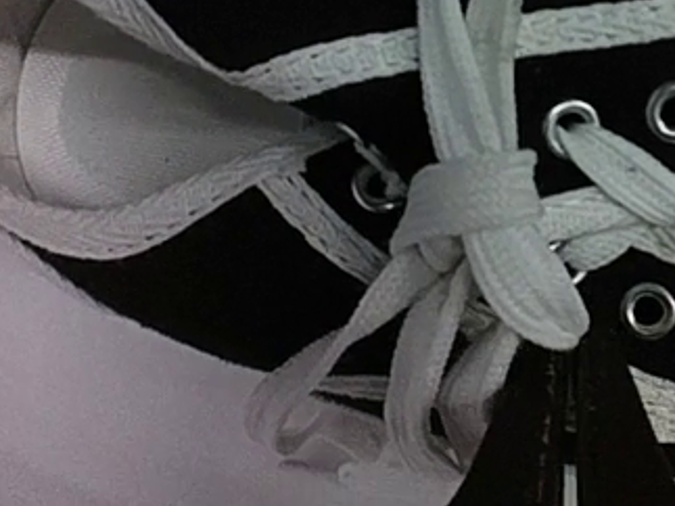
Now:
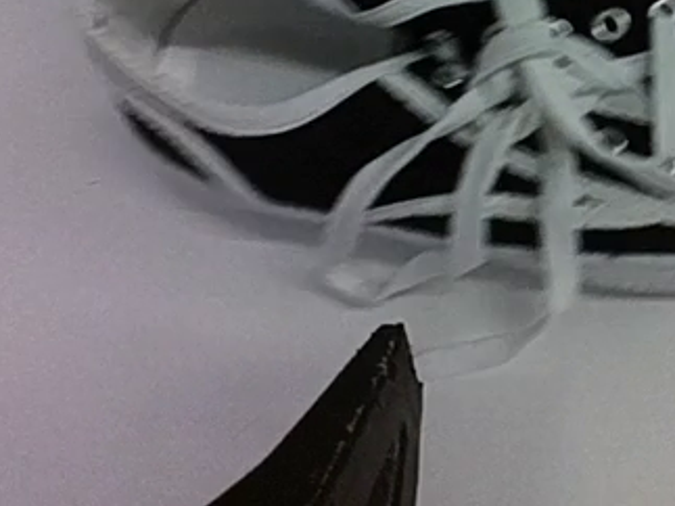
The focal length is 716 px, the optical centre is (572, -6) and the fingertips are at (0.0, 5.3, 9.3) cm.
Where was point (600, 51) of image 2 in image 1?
[654, 160]
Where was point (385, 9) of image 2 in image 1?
[269, 71]
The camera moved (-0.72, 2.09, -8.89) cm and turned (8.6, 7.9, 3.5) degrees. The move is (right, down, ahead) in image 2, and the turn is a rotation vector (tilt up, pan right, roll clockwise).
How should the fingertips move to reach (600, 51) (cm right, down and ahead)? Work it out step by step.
Match in image 1: (654, 160)
Lens distortion: small
Corrected for the turn = (654, 160) rotated by (-8.6, -7.9, -3.5) degrees = (570, 274)
Disparity in y = 274 - 51 = 223 px
Pixels from centre = 274 - (-6) = 280 px
Depth = (focal length × move down - pixels from centre × move ahead) / disparity = (716 × 2.09 - 280 × (-8.89)) / 223 = (1496.44 - (-2489.2)) / 223 = 3985.64 / 223 = 17.9 cm
Right of the camera = (x - centre x) × depth / focal length = (600 - 572) × 17.9 / 716 = 0.7 cm
Down from the camera = (y - centre y) × depth / focal length = (51 - (-6)) × 17.9 / 716 = 1.4 cm
Offset = (right, down, depth) - fingertips = (0.7, 1.4, 17.9) - (0.0, 5.3, 9.3) = (0.7, -3.9, 8.6) cm
Would closing now pinch that exact spot? no
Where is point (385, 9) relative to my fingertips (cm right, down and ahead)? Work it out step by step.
Match in image 1: (269, 71)
Lens distortion: noticeable, but triangulation still works here
Corrected for the turn = (269, 71) rotated by (-8.6, -7.9, -3.5) degrees = (142, 216)
Disparity in x = 142 - 385 = -243 px
Pixels from centre = 142 - 572 = -430 px
Depth = (focal length × move right - pixels from centre × move ahead) / disparity = (716 × (-0.72) - (-430) × (-8.89)) / (-243) = (-515.52 - 3822.7) / (-243) = -4338.22 / (-243) = 17.9 cm
Right of the camera = (x - centre x) × depth / focal length = (385 - 572) × 17.9 / 716 = -4.7 cm
Down from the camera = (y - centre y) × depth / focal length = (9 - (-6)) × 17.9 / 716 = 0.4 cm
Offset = (right, down, depth) - fingertips = (-4.7, 0.4, 17.9) - (0.0, 5.3, 9.3) = (-4.7, -4.9, 8.6) cm
Would closing now pinch that exact spot? no
